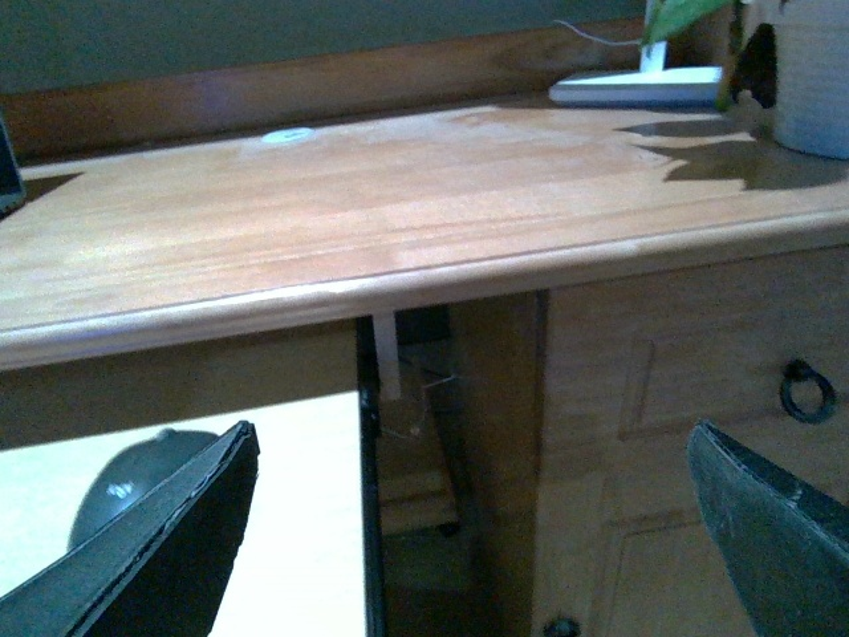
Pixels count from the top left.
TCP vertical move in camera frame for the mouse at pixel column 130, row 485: down
